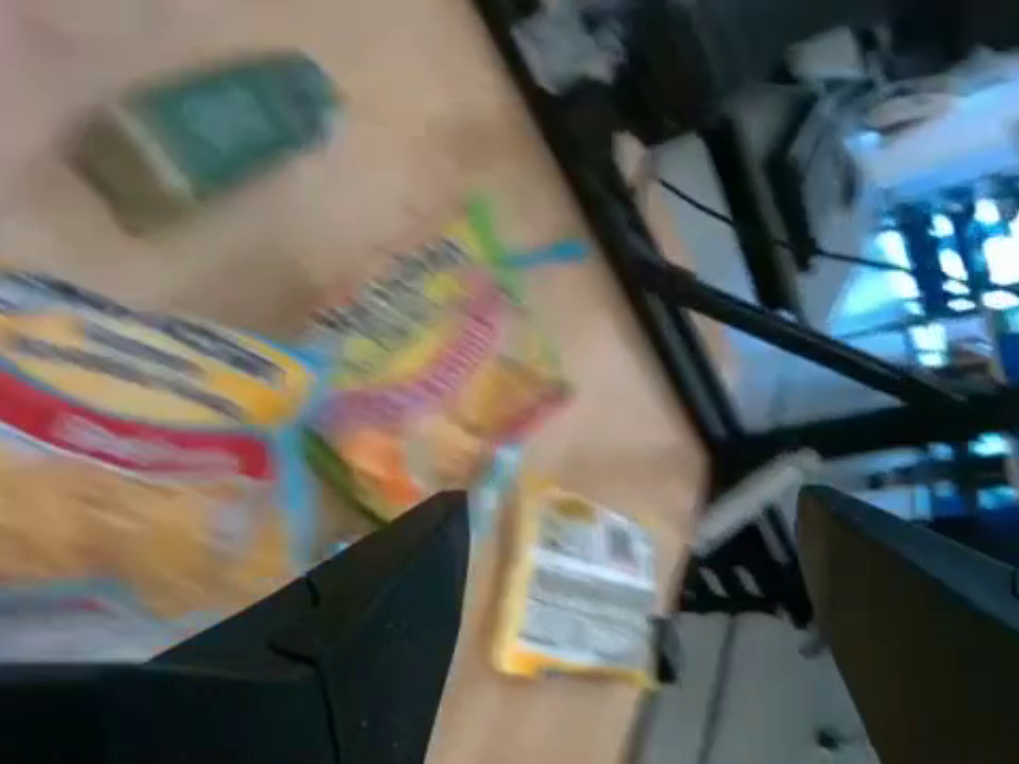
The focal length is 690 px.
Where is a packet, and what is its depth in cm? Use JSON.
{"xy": [90, 436], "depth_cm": 19.7}
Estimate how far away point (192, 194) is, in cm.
25.9
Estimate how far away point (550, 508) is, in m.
0.431
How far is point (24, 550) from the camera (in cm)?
18.0
